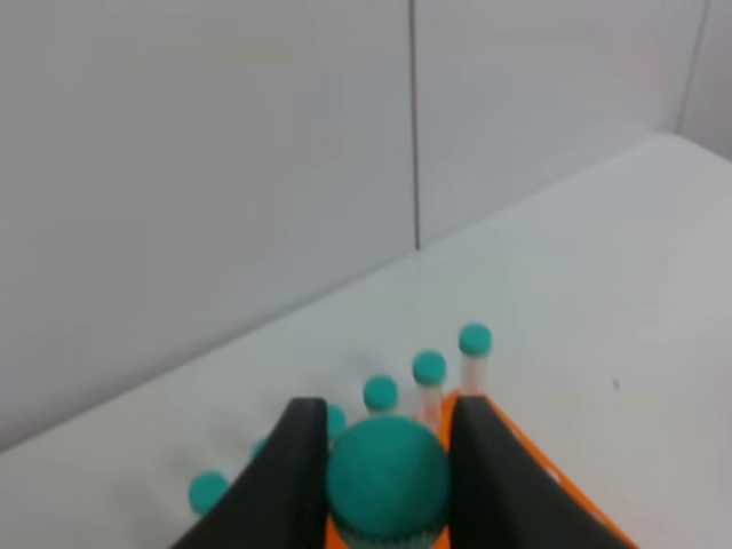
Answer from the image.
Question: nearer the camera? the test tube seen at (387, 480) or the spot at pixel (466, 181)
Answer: The test tube seen at (387, 480)

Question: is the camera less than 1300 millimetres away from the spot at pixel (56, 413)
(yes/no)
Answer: Yes

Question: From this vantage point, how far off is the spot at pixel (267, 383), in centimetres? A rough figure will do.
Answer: Approximately 59 centimetres

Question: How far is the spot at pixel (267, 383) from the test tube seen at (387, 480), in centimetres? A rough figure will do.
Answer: Approximately 49 centimetres

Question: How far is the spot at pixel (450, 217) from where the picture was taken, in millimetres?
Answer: Approximately 706 millimetres

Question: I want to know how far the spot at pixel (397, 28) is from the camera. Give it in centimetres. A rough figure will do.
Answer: Approximately 54 centimetres

